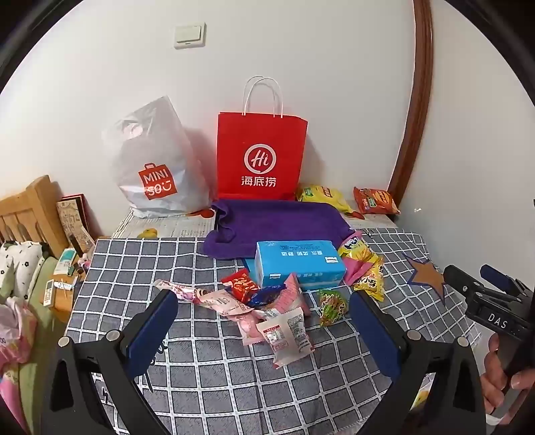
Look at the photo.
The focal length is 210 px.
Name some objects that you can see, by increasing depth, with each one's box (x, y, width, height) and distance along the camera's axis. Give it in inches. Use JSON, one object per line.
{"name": "pink snack packet", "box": [257, 307, 57, 62], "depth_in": 10.0}
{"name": "pink snack packet", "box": [228, 313, 36, 33], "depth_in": 10.8}
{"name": "green candy packet", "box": [319, 289, 29, 38], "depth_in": 11.2}
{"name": "pink snack packet", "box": [253, 273, 57, 47], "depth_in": 11.5}
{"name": "pink snack packet", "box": [198, 289, 55, 27], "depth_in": 11.6}
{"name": "pink snack packet", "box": [152, 279, 55, 25], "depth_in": 12.0}
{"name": "red snack packet", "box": [221, 269, 39, 34], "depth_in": 13.1}
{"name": "blue tissue box", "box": [254, 241, 92, 49], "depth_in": 13.7}
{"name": "yellow snack bag", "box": [353, 258, 32, 44], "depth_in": 14.1}
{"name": "yellow snack bag", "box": [338, 238, 42, 25], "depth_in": 15.2}
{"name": "white plastic bag", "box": [103, 96, 107, 122], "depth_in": 16.9}
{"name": "red paper bag", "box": [217, 77, 91, 123], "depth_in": 20.1}
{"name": "purple towel", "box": [204, 199, 150, 60], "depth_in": 20.6}
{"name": "yellow snack bag", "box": [297, 185, 67, 34], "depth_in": 24.7}
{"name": "red snack packet", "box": [353, 187, 47, 27], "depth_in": 26.1}

